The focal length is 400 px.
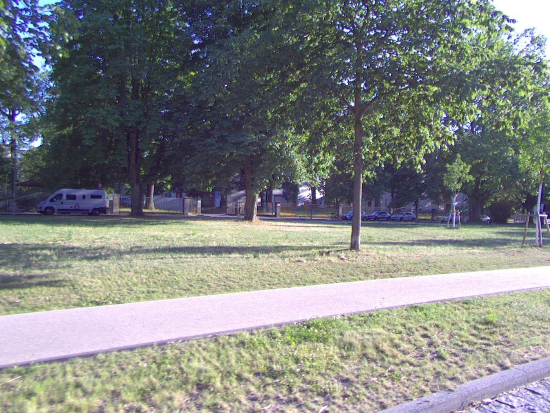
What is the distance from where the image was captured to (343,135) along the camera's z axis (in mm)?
12472

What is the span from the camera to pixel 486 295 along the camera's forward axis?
22.6 feet

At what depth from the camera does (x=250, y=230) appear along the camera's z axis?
60.5 feet

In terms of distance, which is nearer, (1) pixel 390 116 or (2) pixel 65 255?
(2) pixel 65 255

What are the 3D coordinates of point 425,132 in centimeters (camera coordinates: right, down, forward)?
(419, -200, 1163)

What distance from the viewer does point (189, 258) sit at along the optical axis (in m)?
8.38

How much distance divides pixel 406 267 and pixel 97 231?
1014cm

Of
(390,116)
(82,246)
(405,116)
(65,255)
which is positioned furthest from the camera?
(405,116)

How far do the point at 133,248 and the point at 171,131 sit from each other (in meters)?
19.7

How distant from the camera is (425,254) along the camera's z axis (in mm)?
11267

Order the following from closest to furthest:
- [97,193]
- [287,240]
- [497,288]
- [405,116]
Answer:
[497,288], [405,116], [287,240], [97,193]

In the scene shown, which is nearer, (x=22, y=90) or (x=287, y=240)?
(x=22, y=90)

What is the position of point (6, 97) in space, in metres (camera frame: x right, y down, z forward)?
(-4.85, -1.89, 6.96)

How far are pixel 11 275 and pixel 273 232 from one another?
1215 cm

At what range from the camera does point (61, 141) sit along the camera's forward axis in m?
27.0

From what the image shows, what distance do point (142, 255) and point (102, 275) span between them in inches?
91.5

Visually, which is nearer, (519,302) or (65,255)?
(519,302)

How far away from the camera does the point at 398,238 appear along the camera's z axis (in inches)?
690

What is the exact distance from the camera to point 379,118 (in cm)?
1160

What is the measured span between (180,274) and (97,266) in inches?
59.3

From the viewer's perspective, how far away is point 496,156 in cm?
4137

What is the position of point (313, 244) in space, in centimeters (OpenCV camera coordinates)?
(121, 115, 1296)

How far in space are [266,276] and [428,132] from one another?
21.8ft
